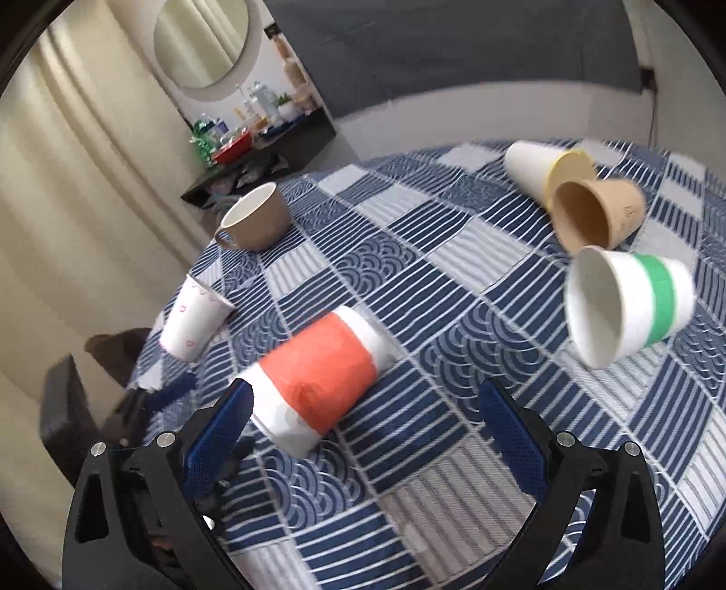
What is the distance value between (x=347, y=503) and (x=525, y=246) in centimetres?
25.2

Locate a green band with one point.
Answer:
[659, 300]

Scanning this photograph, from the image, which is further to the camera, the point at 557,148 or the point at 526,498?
the point at 557,148

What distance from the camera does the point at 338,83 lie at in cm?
75.7

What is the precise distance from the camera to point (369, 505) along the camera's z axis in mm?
144

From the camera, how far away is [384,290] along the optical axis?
0.254 m

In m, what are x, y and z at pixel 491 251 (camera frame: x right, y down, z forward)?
(0.117, -0.046, 0.232)

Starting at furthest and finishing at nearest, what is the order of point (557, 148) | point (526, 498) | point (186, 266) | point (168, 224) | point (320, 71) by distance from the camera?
point (186, 266) > point (168, 224) > point (320, 71) > point (557, 148) > point (526, 498)

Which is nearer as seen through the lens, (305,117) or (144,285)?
(305,117)

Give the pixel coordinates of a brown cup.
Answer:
(599, 213)

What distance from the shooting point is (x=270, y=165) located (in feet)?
2.941

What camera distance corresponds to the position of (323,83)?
768mm

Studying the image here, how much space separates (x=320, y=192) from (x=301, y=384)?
379 mm

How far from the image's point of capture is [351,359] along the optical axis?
0.166m

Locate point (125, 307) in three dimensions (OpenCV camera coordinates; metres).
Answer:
(-0.943, 0.021, 0.812)

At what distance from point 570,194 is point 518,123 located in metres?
0.778

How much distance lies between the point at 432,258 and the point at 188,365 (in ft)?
1.045

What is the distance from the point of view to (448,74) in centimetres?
62.7

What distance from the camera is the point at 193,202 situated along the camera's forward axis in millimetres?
1039
